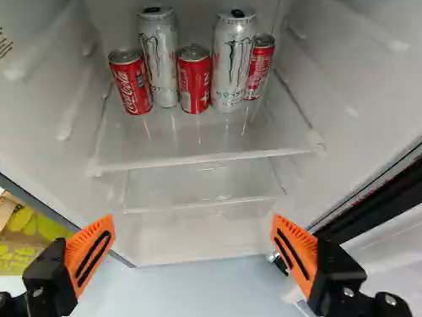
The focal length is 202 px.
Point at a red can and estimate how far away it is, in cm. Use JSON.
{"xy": [130, 82], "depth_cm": 34.2}
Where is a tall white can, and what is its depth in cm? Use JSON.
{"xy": [158, 57], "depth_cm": 32.6}
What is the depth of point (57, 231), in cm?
56.6
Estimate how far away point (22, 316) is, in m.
0.10
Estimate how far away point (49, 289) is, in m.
0.11
